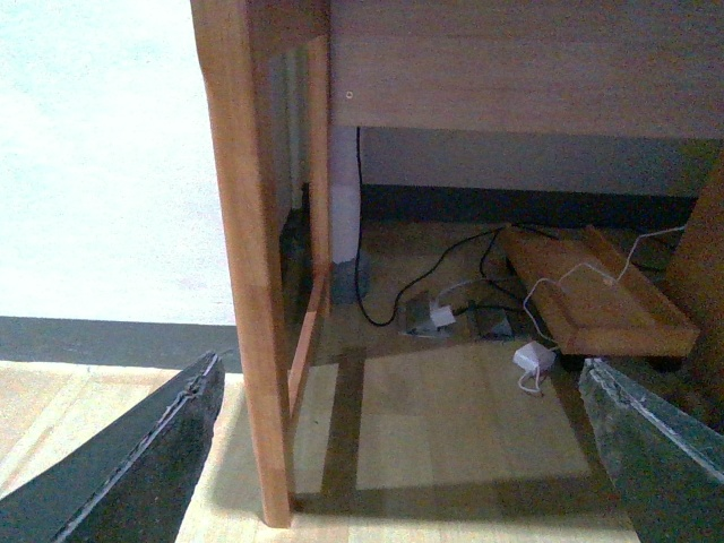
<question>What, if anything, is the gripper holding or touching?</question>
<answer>Nothing at all.</answer>
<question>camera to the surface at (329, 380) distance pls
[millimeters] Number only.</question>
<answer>841</answer>
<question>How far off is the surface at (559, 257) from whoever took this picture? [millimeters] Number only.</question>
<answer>963</answer>
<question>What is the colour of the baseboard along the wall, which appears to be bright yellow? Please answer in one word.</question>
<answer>Grey</answer>
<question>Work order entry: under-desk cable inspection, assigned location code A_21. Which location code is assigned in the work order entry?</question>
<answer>The assigned location code is A_21.</answer>
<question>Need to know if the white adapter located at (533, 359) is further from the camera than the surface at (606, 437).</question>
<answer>Yep</answer>
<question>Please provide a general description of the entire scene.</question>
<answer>The photo shows the space beneath a piece of wooden furniture standing on a light wood-toned floor against a pale wall with a dark baseboard. Black and white cables, small white plug-like items and a shallow wooden tray-like object lie in the shaded area underneath. Two dark, textured gripper fingers are visible at the lower left and right edges.</answer>
